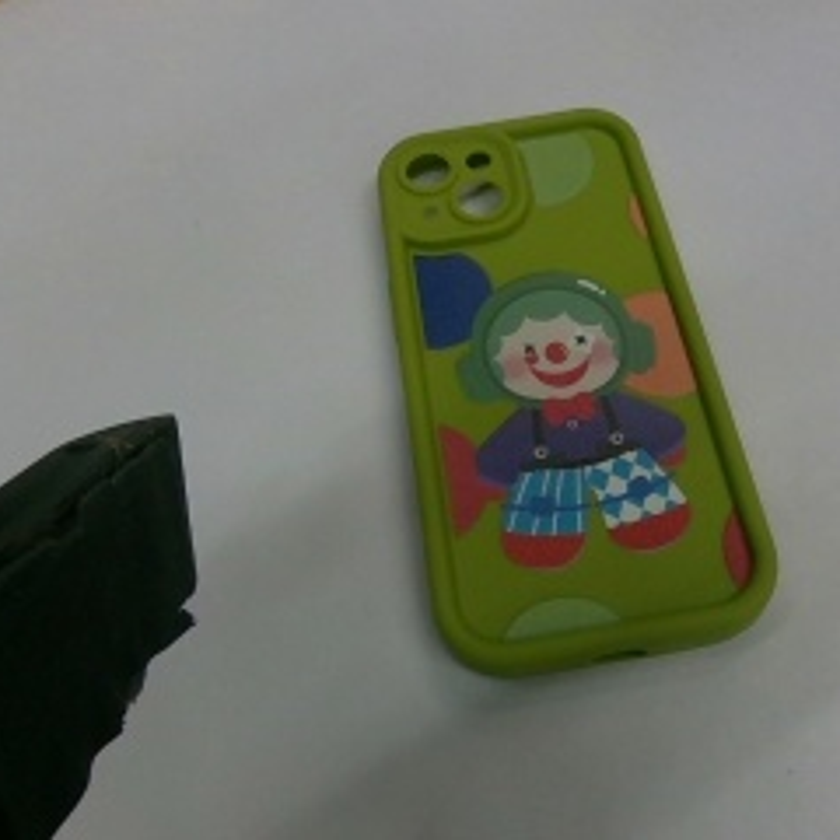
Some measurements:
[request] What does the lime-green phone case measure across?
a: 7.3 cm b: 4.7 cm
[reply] a
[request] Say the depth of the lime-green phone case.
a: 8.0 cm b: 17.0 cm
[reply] b
